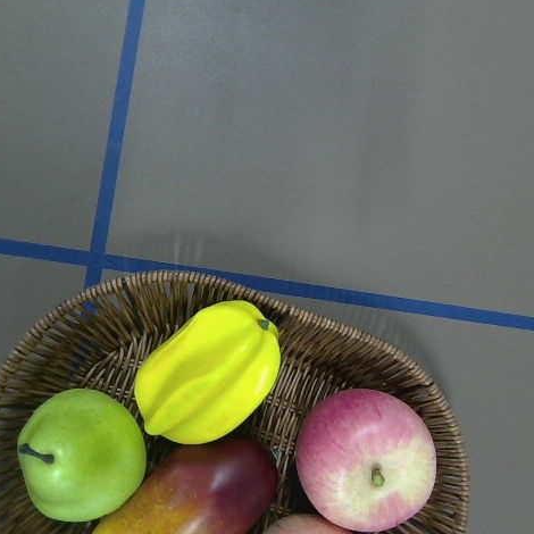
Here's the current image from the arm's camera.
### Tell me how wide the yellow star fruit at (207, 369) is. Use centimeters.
Roughly 6.3 cm.

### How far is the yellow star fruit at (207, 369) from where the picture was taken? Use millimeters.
Roughly 289 mm.

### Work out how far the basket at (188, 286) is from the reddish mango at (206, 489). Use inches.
Roughly 4.7 in.

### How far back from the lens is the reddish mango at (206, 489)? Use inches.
Roughly 11.9 in.

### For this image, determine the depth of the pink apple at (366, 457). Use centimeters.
Roughly 29.1 cm.

